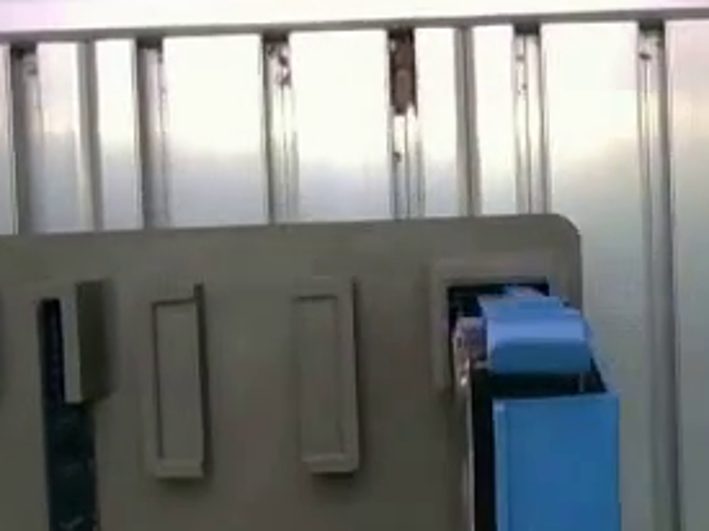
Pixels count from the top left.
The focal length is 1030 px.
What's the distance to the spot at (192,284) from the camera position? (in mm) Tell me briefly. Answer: Measured from the camera, the spot at (192,284) is 314 millimetres away.
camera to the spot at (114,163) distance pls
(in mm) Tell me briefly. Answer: The spot at (114,163) has a depth from the camera of 334 millimetres.
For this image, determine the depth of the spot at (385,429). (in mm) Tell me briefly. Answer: The spot at (385,429) lies at roughly 318 millimetres from the camera.
